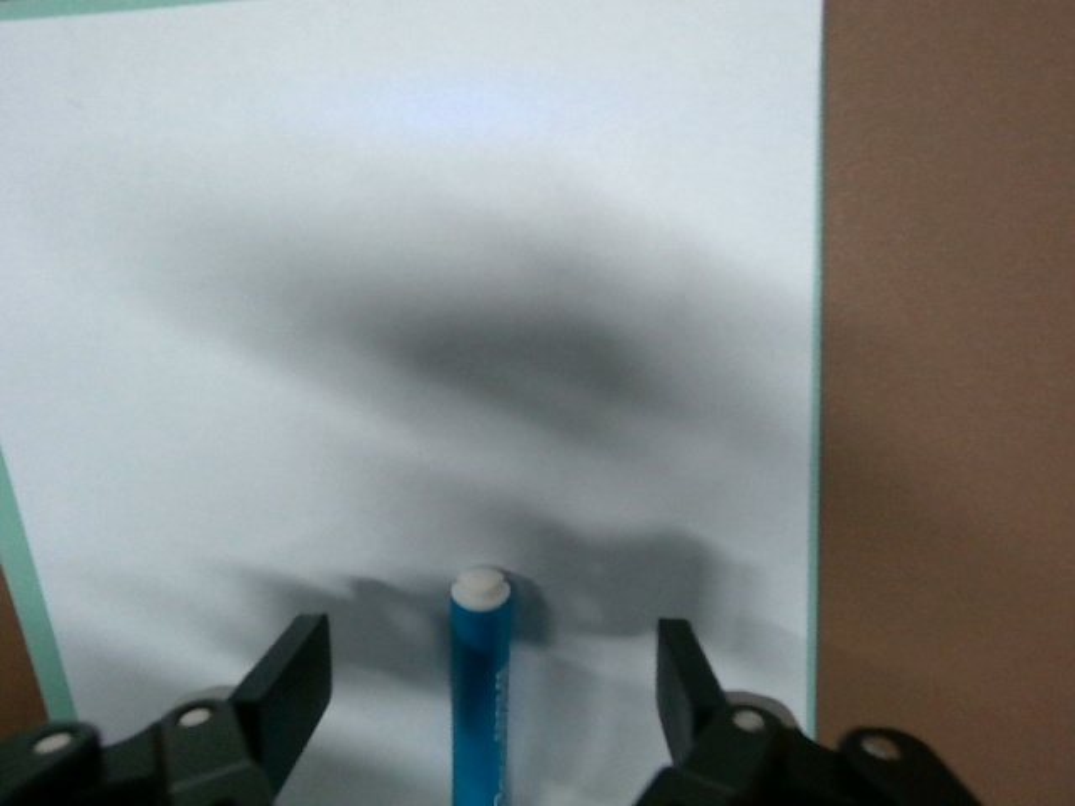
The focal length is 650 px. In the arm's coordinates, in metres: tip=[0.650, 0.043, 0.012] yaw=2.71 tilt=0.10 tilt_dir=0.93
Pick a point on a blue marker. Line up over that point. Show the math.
Blue marker: at (482, 689)
Where the gripper would land: (498, 640)
Error right in the picture ≈ -0.004 m
Error up in the picture ≈ -0.014 m
Picture right, in the arm's axes = (cos(yaw), sin(yaw)) = (cos(2.71), sin(2.71)) = (-0.908, 0.418)
Picture up, in the arm's axes = (-sin(yaw), cos(yaw)) = (-0.418, -0.908)
Move = error right * picture right + error up * picture up = -0.004 * (-0.908, 0.418) + (-0.014) * (-0.418, -0.908) = (0.009, 0.011) m
New position = tip + move = (0.650, 0.043) + (0.009, 0.011) = (0.659, 0.054) m
Distance to move = sqrt(0.009^2 + 0.011^2) = 0.014 m
Lined up already (within 0.02 m)? 0.014 < 0.02, so yes
